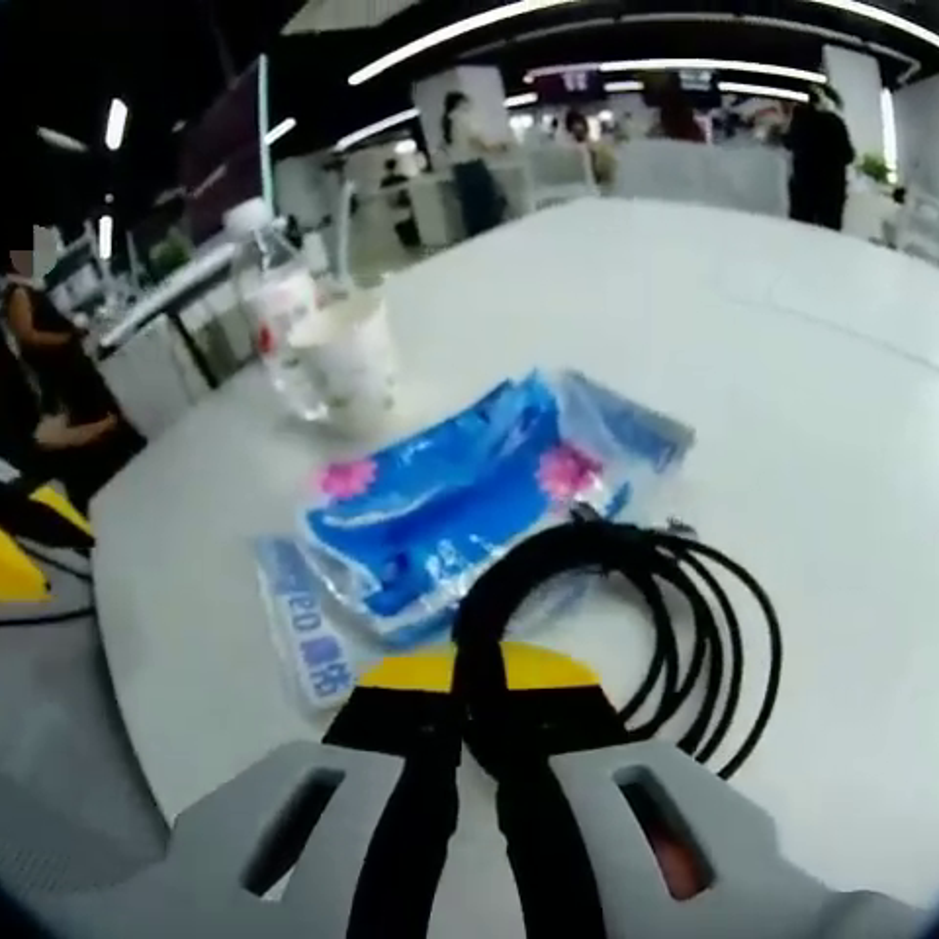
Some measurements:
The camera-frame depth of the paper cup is 22.5 centimeters.
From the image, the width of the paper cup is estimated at 5.4 centimeters.
